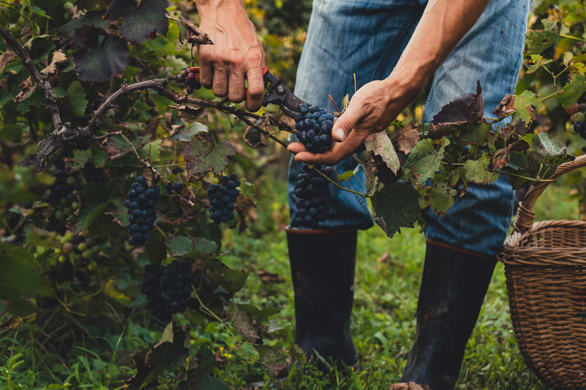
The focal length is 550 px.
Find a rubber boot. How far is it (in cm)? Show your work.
Pixel: (324, 293)
Edges: (319, 231), (324, 368)
Size in pixels = √((324 - 319)² + (368 - 231)²) = 137 px
Real size ≈ 30.1 cm
Depth = focal length × real size / size in pixels = 550 × 30.1 / 137 = 120.8 cm
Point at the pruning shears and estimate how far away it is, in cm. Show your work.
Pixel: (276, 93)
Edges: (190, 68), (310, 104)
Size in pixels = √((310 - 190)² + (104 - 68)²) = 125 px
Real size ≈ 21.4 cm
Depth = focal length × real size / size in pixels = 550 × 21.4 / 125 = 94.2 cm
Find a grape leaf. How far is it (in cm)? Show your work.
Pixel: (395, 207)
Edges: (382, 230), (409, 183)
Size in pixels = √((409 - 382)² + (230 - 183)²) = 54 px
Real size ≈ 9.0 cm
Depth = focal length × real size / size in pixels = 550 × 9.0 / 54 = 91.7 cm
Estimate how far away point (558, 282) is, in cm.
103.0
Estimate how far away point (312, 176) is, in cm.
96.1
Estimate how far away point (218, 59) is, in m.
0.895
